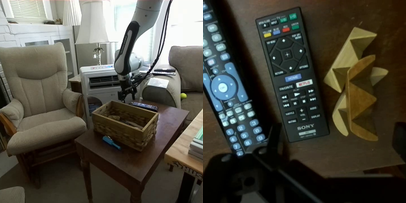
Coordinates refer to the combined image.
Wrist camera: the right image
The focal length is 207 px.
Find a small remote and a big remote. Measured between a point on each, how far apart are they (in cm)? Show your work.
Small remote: pixel (292, 76), depth ≈ 20.4 cm
Big remote: pixel (222, 87), depth ≈ 20.3 cm
Gap across the image ≈ 6.9 cm
Depth gap = 20.4 - 20.3 = 0.1 cm
Straight-line distance = sqrt(gap across the image^2 + depth gap^2) = sqrt(6.9^2 + 0.1^2) = 6.9 cm
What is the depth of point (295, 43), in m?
0.199
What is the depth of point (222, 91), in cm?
20.4
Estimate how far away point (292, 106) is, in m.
0.212
